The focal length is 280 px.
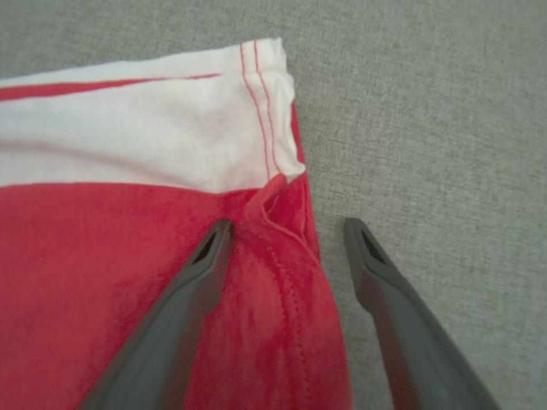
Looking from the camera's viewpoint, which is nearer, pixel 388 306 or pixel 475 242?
pixel 388 306

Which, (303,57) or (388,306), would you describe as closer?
(388,306)

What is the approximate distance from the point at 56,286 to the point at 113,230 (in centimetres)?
2.6

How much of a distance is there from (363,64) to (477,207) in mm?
72

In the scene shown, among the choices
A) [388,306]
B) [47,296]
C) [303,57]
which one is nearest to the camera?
[388,306]

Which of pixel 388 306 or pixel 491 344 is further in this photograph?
pixel 491 344

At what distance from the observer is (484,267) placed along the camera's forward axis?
10.1cm

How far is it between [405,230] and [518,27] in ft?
0.400

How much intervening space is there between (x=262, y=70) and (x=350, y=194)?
0.184 feet

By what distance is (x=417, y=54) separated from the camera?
4.67 inches

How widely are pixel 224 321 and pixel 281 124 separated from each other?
0.070m

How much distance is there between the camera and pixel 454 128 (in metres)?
0.112

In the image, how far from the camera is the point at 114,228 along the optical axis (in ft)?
0.321

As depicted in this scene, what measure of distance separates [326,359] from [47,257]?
0.327 feet

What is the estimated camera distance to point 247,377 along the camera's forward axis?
9.0 centimetres

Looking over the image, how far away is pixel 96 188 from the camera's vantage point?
100 mm

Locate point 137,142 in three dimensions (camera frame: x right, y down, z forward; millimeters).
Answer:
(-48, -22, 100)

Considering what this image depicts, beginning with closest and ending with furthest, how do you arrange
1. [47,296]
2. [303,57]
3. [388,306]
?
1. [388,306]
2. [47,296]
3. [303,57]

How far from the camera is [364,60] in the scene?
116 mm

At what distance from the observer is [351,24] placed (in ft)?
0.392

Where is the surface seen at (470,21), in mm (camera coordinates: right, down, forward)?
(92, -86, 127)

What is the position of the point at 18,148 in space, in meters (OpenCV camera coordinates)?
(-0.092, -0.020, 0.099)

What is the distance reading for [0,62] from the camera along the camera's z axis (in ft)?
0.341
